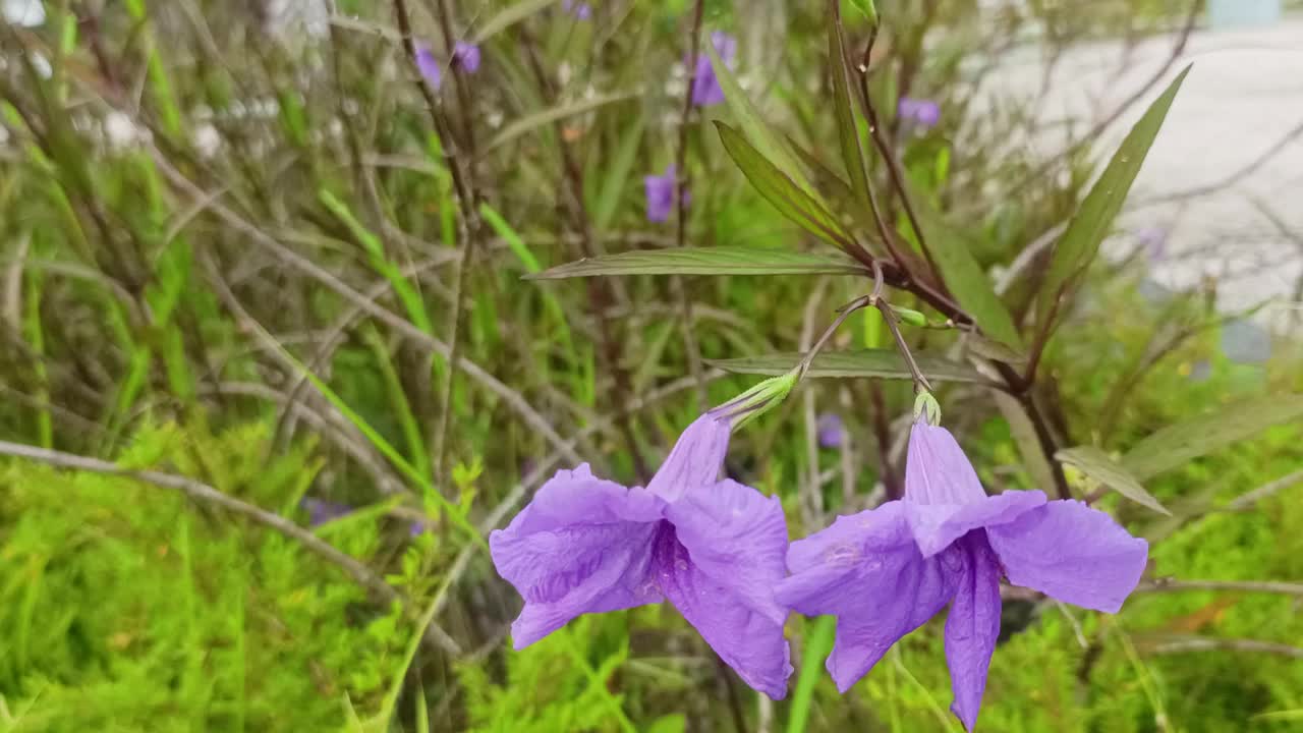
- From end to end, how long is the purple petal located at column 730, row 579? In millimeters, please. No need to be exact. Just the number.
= 30
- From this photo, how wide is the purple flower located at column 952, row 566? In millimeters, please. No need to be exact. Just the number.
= 50
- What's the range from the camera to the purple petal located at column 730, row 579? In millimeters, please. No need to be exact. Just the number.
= 160
